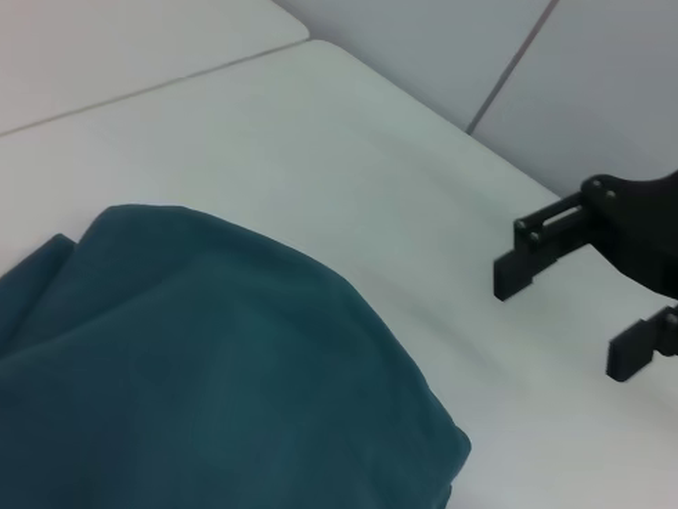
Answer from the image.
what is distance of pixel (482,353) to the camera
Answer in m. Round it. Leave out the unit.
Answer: 0.55
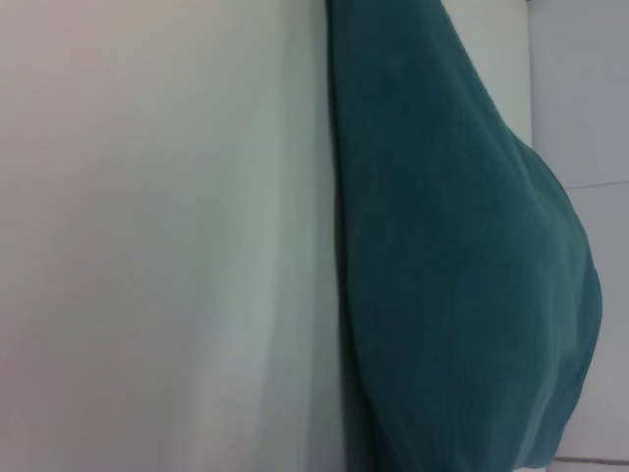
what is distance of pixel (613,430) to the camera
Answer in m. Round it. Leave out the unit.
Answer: 0.71
